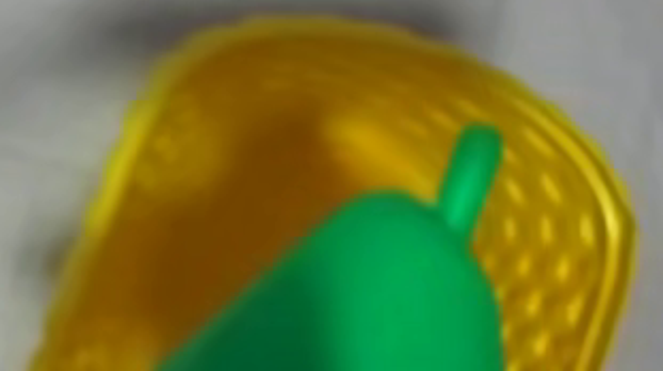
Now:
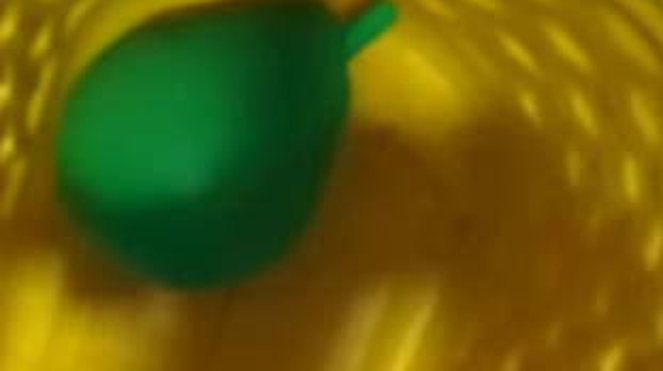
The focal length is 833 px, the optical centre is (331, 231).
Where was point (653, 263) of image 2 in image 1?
[563, 278]
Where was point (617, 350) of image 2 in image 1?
[544, 336]
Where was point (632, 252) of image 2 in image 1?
[550, 274]
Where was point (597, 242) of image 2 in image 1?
[529, 273]
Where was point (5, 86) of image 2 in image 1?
[164, 173]
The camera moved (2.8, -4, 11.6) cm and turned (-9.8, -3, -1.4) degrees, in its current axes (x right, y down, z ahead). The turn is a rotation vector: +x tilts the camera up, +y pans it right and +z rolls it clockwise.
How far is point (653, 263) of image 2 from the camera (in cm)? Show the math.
In image 1: (563, 278)
Lens distortion: too large to triangulate
Depth by eye ≈ 18.8 cm
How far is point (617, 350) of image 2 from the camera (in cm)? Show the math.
In image 1: (544, 336)
Lens distortion: too large to triangulate
Depth by eye ≈ 19.4 cm
